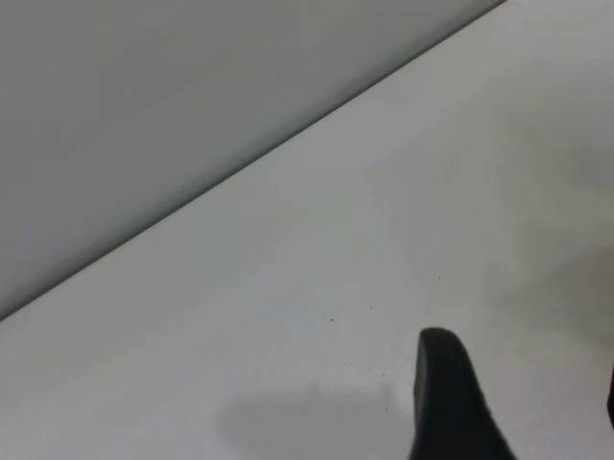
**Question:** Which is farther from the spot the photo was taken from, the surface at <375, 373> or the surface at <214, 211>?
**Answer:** the surface at <214, 211>

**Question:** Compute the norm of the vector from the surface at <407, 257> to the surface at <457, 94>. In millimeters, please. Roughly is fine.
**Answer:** 137mm

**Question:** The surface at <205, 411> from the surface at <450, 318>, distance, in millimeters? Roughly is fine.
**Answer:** 162mm

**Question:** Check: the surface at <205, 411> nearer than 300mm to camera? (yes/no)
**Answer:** no

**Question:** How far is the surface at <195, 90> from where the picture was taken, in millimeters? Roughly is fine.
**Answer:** 372mm

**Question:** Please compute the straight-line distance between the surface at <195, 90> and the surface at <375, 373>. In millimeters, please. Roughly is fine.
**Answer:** 210mm

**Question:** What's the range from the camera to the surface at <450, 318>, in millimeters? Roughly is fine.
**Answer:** 372mm

